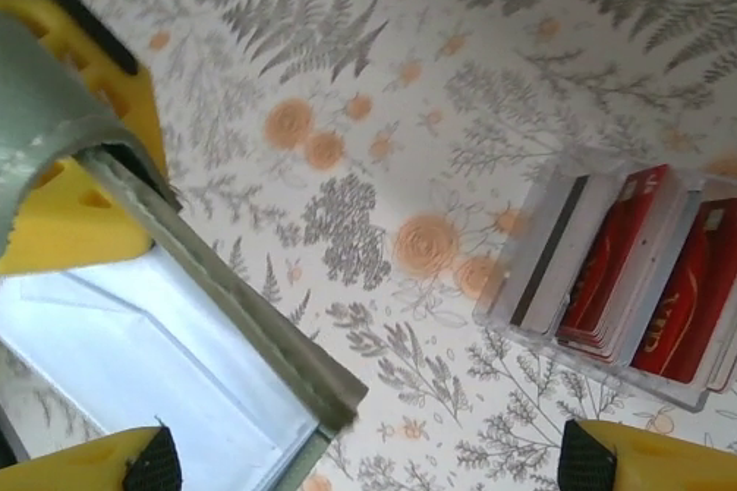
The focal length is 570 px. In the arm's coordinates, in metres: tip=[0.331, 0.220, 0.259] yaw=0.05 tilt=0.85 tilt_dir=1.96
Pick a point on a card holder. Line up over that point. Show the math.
Card holder: at (660, 263)
Going straight down, the gripper lands at: (528, 440)
Gap right in the image ≈ 0.071 m
Gap up in the image ≈ 0.072 m
Image right, in the arm's axes = (cos(yaw), sin(yaw)) = (cos(0.05), sin(0.05)) = (0.999, 0.050)
Image up, in the arm's axes = (-sin(yaw), cos(yaw)) = (-0.050, 0.999)
Move = gap right · image right + gap up · image up = 0.071 · (0.999, 0.050) + 0.072 · (-0.050, 0.999) = (0.067, 0.075) m
Target = tip + move = (0.331, 0.220) + (0.067, 0.075) = (0.398, 0.295) m
Length of the move = √(0.067² + 0.075²) = 0.101 m
Lined up already (within 0.02 m)? 0.101 ≥ 0.02, so no
